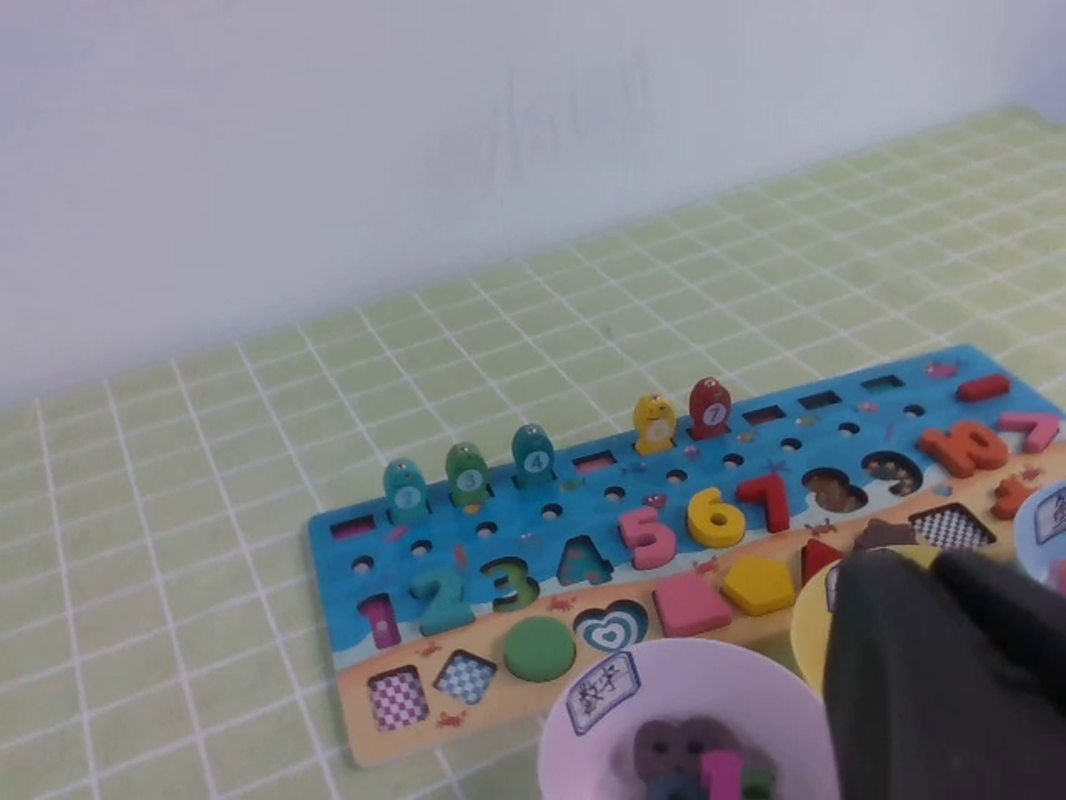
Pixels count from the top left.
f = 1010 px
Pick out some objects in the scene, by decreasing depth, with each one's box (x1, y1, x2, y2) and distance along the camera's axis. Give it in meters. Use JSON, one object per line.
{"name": "wooden puzzle board", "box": [310, 347, 1066, 763], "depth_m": 0.598}
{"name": "red number seven", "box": [736, 473, 790, 533], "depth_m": 0.564}
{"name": "pink number five", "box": [620, 507, 676, 570], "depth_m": 0.547}
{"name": "yellow number six", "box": [686, 487, 746, 548], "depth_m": 0.546}
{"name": "wooden puzzle board", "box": [0, 110, 1066, 800], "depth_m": 0.539}
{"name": "yellow pentagon block", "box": [721, 557, 796, 617], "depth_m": 0.506}
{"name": "pink square block", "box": [653, 570, 731, 637], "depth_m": 0.500}
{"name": "green circle block", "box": [503, 617, 576, 682], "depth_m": 0.488}
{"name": "yellow plate", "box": [790, 545, 941, 693], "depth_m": 0.448}
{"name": "pink plate", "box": [538, 638, 839, 800], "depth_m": 0.432}

